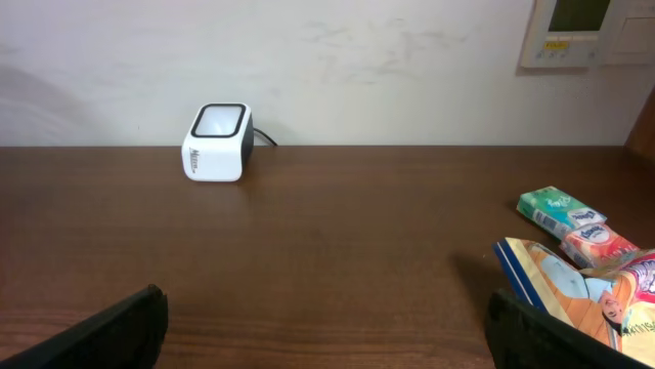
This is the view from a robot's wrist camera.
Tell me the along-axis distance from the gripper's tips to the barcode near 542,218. 0.268 m
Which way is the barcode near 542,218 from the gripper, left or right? right
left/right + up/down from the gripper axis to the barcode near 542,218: right: 0.257 m, down: 0.129 m
